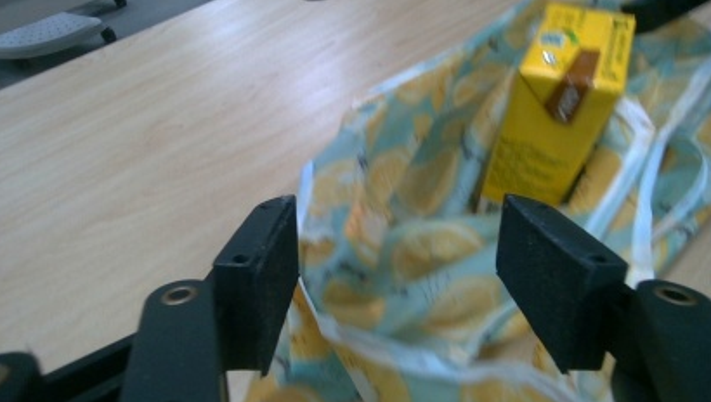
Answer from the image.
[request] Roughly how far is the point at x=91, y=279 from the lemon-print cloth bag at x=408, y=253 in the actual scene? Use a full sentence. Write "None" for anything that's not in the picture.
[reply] The actual distance between the point at x=91, y=279 and the lemon-print cloth bag at x=408, y=253 is close to 19.7 cm.
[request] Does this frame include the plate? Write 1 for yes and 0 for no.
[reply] 0
